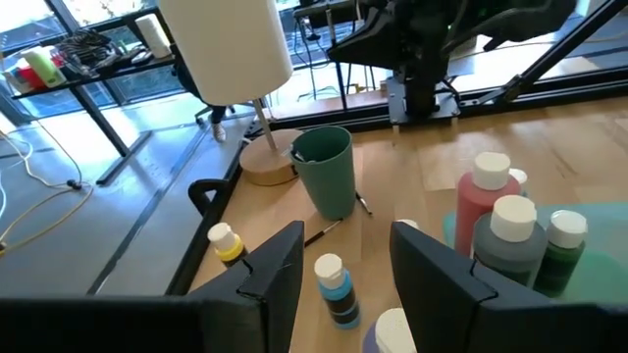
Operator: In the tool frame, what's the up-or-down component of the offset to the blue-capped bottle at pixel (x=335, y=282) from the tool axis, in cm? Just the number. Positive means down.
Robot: +13.7
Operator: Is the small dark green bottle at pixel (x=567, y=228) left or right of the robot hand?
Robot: right
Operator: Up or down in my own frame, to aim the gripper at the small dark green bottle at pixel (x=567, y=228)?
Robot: down
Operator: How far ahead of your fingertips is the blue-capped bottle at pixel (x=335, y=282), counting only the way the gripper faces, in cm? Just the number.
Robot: 15.0
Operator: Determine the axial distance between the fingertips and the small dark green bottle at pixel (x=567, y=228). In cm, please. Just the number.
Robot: 14.4
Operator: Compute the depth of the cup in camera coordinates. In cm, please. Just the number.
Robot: 45.7
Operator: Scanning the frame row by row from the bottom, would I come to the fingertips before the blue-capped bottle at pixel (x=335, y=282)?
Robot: no
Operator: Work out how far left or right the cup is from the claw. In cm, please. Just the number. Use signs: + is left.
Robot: +0.5
